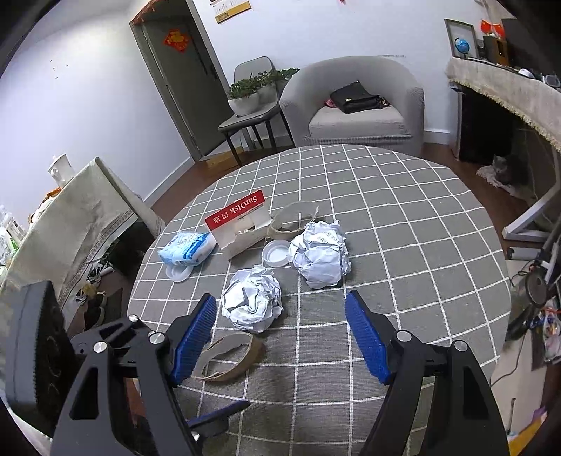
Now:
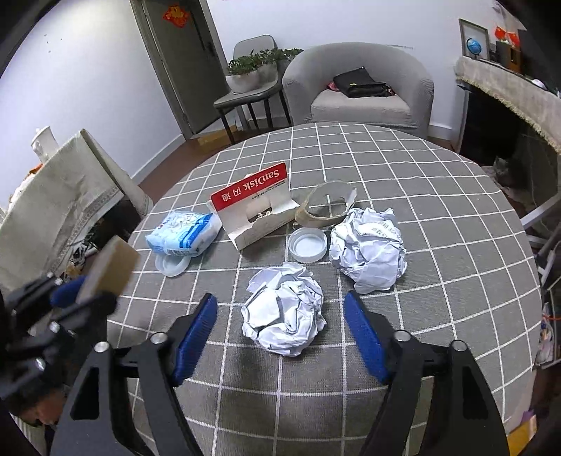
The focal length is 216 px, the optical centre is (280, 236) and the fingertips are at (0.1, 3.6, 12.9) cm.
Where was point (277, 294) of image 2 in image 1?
[243, 285]
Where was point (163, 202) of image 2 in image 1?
[172, 224]
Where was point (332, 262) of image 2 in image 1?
[291, 264]
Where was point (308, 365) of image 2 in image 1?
[270, 342]
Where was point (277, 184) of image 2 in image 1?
[257, 207]
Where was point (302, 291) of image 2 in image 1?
[259, 283]
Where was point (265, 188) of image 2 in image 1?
[247, 211]
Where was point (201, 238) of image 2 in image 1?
[200, 251]
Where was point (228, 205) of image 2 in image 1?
[219, 225]
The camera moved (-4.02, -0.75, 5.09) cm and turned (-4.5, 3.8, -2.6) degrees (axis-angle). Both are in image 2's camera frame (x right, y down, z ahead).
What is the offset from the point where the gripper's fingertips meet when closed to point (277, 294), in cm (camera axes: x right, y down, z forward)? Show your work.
In image 1: (243, 285)
Lens distortion: small
Corrected for the turn = (243, 285) rotated by (4.5, -3.8, 2.6) degrees = (227, 266)
Shift in x = 227 − 277 = -50 px
Pixels from centre = 227 − 280 = -53 px
Depth = (focal length × move right − pixels from centre × move ahead) ÷ shift = (216 × (-4.02) − (-53) × 5.09) ÷ (-50) = (-868.32 − (-269.77)) ÷ (-50) = -598.55 ÷ (-50) = 12.0 cm
Right of the camera = (x − centre x) × depth ÷ focal length = (277 − 280) × 12.0 ÷ 216 = -0.2 cm
Down from the camera = (y − centre y) × depth ÷ focal length = (294 − 236) × 12.0 ÷ 216 = 3.2 cm
Offset = (right, down, depth) − fingertips = (-0.2, 3.2, 12.0) − (0.1, 3.6, 12.9) = (-0.3, -0.4, -0.9) cm
Between the fingers? yes
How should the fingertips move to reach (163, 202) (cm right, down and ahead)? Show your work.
In image 1: (172, 224)
Lens distortion: too large to triangulate
Depth by eye ≈ 28.3 cm
Right of the camera ≈ -17.3 cm
Down from the camera ≈ -5.0 cm
Offset = (right, down, depth) − fingertips = (-17.3, -5.0, 28.3) − (0.1, 3.6, 12.9) = (-17.4, -8.6, 15.4) cm
Between the fingers? no
